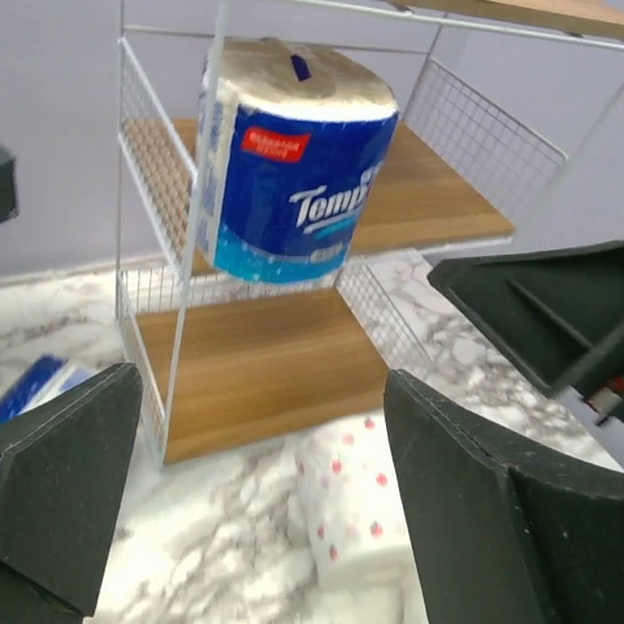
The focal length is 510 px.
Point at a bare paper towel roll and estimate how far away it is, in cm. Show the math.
Location: (347, 490)
Edges: (333, 422), (368, 583)
Size in the image = sqrt((368 - 333)**2 + (583 - 422)**2) = 165 px
Real size ~ 13.5 cm
Distance from the camera = focal length * real size / size in the image = 510 * 13.5 / 165 = 41.7 cm
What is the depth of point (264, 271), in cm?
30.2
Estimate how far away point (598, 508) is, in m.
0.06
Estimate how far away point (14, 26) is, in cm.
43.6
